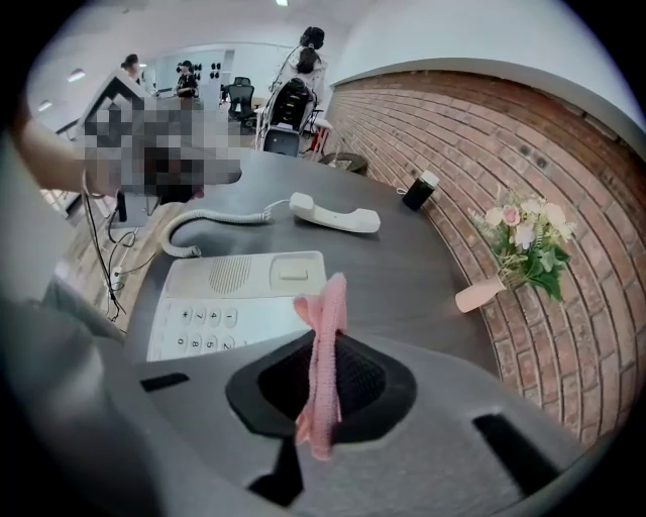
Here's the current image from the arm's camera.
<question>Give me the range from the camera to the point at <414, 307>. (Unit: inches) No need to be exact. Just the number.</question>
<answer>11</answer>
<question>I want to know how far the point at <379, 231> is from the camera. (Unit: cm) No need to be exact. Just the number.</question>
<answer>38</answer>
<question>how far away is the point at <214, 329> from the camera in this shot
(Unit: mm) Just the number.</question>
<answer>120</answer>
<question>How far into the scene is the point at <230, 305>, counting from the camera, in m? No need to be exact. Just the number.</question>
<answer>0.14</answer>
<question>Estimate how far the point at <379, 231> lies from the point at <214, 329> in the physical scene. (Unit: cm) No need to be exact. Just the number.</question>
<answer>38</answer>
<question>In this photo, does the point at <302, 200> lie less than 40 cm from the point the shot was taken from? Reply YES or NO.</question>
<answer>YES.</answer>
